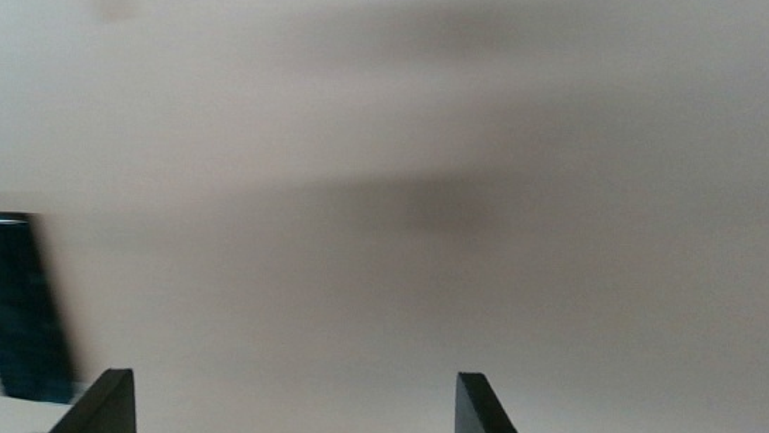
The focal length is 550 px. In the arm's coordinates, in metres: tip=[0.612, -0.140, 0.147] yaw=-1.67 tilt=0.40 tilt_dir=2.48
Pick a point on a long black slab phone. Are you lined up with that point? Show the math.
Long black slab phone: at (11, 306)
Spot straight below the gripper: (373, 174)
Error right in the image ≈ -0.264 m
Error up in the image ≈ -0.121 m
Image right, in the arm's axes = (cos(yaw), sin(yaw)) = (cos(-1.67), sin(-1.67)) = (-0.099, -0.995)
Image up, in the arm's axes = (-sin(yaw), cos(yaw)) = (0.995, -0.099)
Move = error right × image right + error up × image up = -0.264 × (-0.099, -0.995) + (-0.121) × (0.995, -0.099) = (-0.094, 0.275) m
Target = tip + move = (0.612, -0.140) + (-0.094, 0.275) = (0.518, 0.135) m
Distance to move = √((-0.094)² + 0.275²) = 0.291 m
Lined up (within 0.02 m)? 0.291 ≥ 0.02, so no
